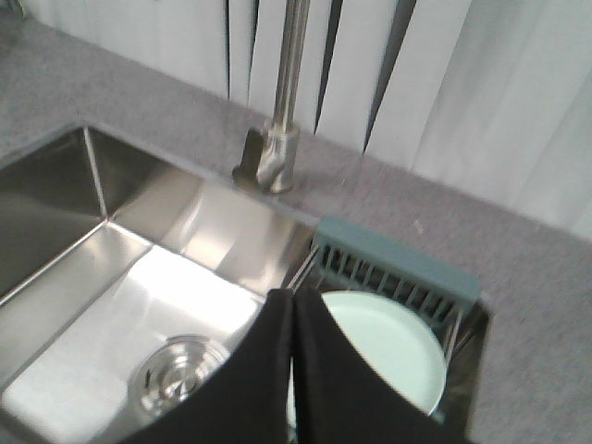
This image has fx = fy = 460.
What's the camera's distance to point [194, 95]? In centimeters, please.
71.9 centimeters
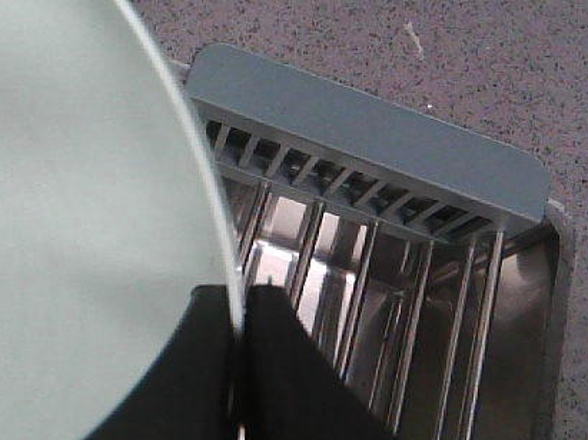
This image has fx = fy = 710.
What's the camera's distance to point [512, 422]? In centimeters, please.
35.5 centimeters
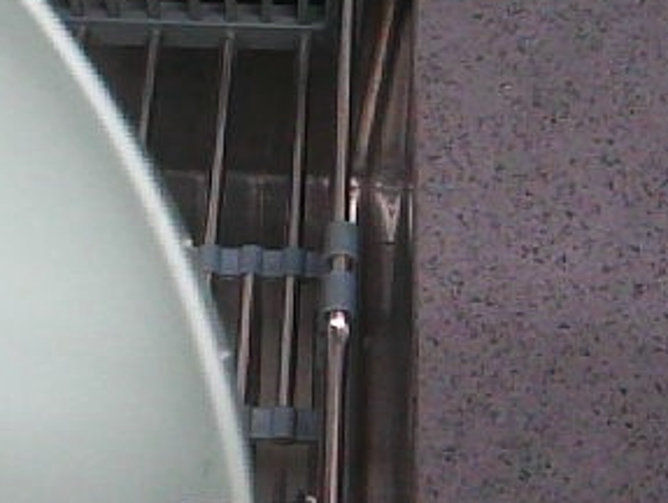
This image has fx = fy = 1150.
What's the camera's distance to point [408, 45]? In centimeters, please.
45.5 centimeters
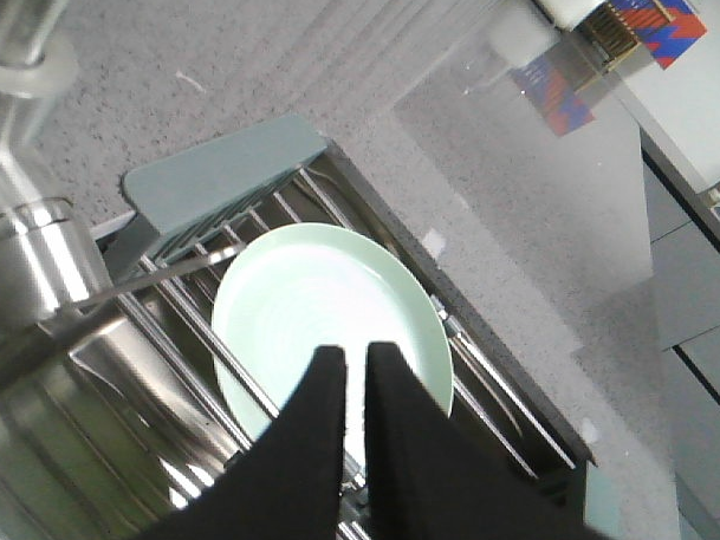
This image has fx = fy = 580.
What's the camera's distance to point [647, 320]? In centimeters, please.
78.6 centimeters
